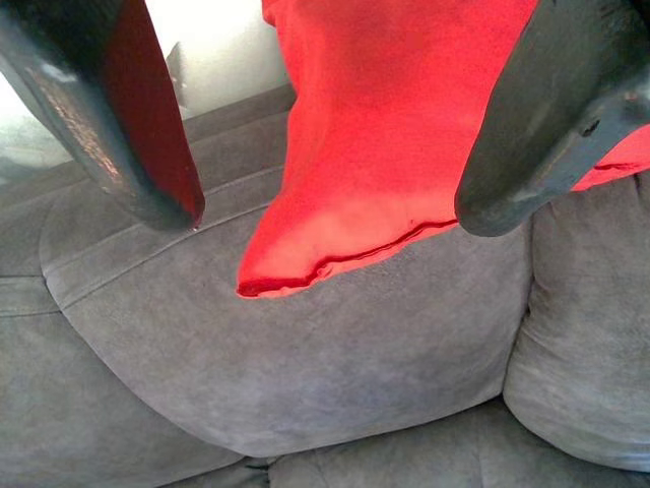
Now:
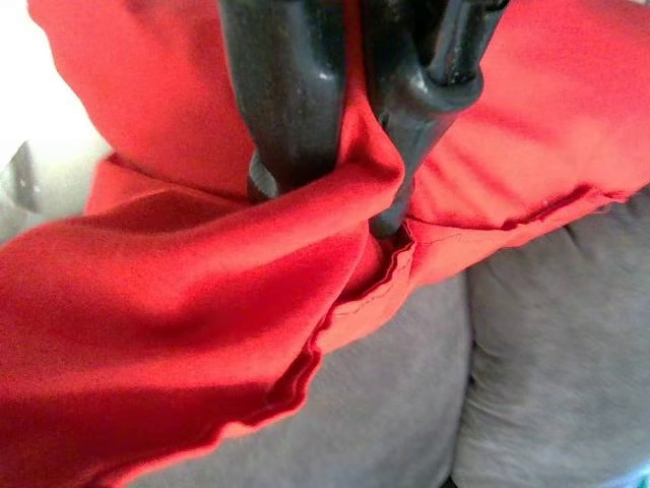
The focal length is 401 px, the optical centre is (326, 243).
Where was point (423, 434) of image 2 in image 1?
[467, 343]
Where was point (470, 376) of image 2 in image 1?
[527, 307]
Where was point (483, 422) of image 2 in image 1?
[531, 349]
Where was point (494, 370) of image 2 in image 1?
[542, 303]
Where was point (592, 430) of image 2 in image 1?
[632, 378]
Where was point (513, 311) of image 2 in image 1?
[563, 249]
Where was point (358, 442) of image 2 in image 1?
[401, 332]
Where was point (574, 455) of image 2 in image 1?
[612, 398]
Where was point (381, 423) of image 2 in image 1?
[424, 322]
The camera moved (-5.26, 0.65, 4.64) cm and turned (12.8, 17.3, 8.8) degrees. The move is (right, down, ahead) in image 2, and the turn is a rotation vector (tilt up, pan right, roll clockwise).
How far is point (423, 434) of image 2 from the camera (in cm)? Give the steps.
In image 1: (467, 343)
Lens distortion: small
Without the rotation = (467, 343) rotated by (-12.8, -17.3, -8.8) degrees = (367, 421)
Parallax in x = 367 - 423 = -56 px
Pixels from centre = 367 - 326 = 41 px
Depth = (focal length * move right - pixels from centre * move ahead) / parallax = (401 * (-5.26) - 41 * 4.64) / (-56) = (-2109.26 - 190.24) / (-56) = -2299.5 / (-56) = 41.1 cm
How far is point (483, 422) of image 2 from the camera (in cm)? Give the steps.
In image 1: (531, 349)
Lens distortion: small
Without the rotation = (531, 349) rotated by (-12.8, -17.3, -8.8) degrees = (424, 411)
Parallax in x = 424 - 483 = -59 px
Pixels from centre = 424 - 326 = 98 px
Depth = (focal length * move right - pixels from centre * move ahead) / parallax = (401 * (-5.26) - 98 * 4.64) / (-59) = (-2109.26 - 454.72) / (-59) = -2563.98 / (-59) = 43.5 cm
